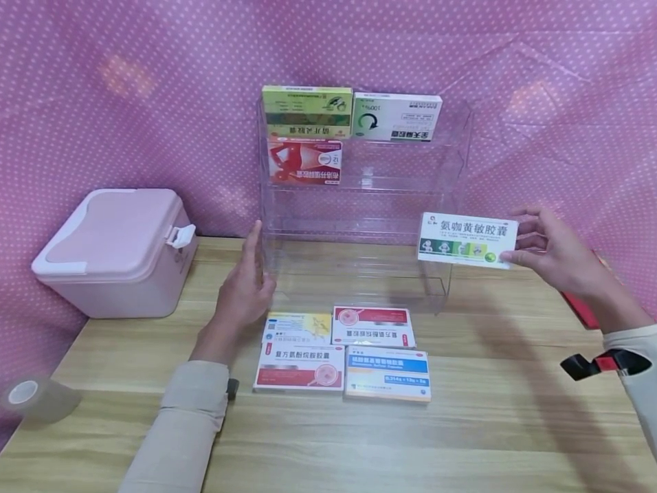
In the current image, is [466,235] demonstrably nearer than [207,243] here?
Yes

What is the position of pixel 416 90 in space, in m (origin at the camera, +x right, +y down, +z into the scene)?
(0.130, -0.255, 0.484)

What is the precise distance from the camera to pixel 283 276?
0.656m

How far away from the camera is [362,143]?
0.564m

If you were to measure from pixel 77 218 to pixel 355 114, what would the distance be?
0.479m

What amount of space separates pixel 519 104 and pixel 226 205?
1.766 feet

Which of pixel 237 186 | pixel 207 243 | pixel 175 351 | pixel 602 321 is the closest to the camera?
pixel 602 321

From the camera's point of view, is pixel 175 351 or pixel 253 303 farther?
pixel 175 351

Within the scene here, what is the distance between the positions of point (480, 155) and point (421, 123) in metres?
0.149

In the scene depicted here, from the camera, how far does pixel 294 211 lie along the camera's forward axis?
27.14 inches

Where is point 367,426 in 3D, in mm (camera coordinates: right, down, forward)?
(55, 282, 463)

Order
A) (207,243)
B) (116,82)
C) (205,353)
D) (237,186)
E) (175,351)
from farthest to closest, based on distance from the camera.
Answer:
(207,243) > (237,186) > (175,351) > (116,82) > (205,353)

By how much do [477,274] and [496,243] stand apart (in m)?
0.211

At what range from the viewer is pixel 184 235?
575 mm

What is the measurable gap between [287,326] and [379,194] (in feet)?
1.080

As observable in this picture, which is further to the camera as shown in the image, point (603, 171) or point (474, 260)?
point (603, 171)

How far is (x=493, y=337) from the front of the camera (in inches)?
21.98

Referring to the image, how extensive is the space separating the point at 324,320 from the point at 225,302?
0.173 m

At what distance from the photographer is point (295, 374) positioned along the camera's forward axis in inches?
19.47

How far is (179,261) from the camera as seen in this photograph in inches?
24.25

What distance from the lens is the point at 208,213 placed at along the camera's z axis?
69.6 cm

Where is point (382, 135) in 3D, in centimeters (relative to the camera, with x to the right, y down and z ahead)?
(8.5, -19.2, 51.3)

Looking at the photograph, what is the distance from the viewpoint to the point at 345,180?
64.0cm
